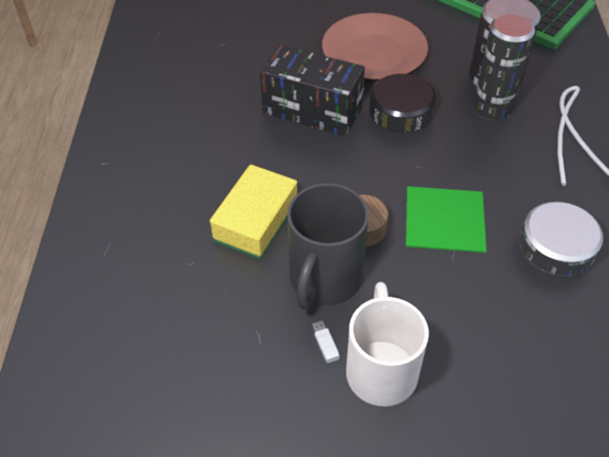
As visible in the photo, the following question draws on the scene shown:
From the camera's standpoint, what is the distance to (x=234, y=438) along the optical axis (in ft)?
2.327

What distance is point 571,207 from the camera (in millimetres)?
841

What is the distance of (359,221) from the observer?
2.559 ft

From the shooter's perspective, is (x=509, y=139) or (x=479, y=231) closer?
(x=479, y=231)

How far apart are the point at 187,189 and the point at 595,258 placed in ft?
1.592

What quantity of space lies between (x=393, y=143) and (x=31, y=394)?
1.715 ft

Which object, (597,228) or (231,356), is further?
(597,228)

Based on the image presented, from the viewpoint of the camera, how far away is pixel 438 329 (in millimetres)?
783

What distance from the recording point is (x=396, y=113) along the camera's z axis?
94.4 centimetres

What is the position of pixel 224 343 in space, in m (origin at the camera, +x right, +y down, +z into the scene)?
(-0.084, 0.120, 0.774)

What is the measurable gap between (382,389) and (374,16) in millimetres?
615

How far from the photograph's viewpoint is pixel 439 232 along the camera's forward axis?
0.861 meters

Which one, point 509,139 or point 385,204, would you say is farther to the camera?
point 509,139

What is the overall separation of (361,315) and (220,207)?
0.736 ft

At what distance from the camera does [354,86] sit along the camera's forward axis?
92.3 cm

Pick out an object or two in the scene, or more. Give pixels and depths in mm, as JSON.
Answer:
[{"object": "mug", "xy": [385, 342], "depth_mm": 769}, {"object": "box", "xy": [312, 89], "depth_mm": 925}]

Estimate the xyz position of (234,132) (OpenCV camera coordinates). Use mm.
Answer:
(-92, -126, 972)

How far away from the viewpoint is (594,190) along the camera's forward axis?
905 mm
